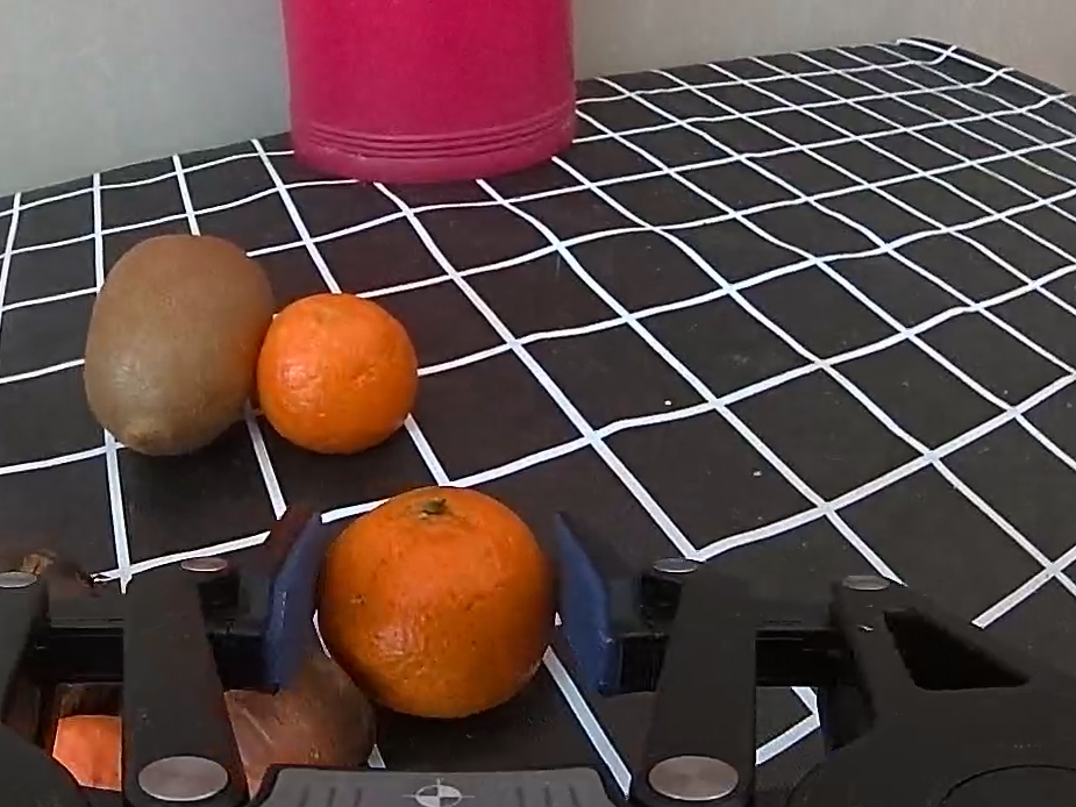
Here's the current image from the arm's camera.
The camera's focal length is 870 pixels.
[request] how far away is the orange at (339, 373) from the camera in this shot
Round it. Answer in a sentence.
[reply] The photo places the orange at (339, 373) at a depth of 20 cm.
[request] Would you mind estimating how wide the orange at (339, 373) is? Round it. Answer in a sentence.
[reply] The width of the orange at (339, 373) is 4 cm.
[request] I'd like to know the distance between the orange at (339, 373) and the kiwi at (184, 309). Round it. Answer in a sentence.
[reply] Measured point to point, the orange at (339, 373) and the kiwi at (184, 309) are 4 cm apart.
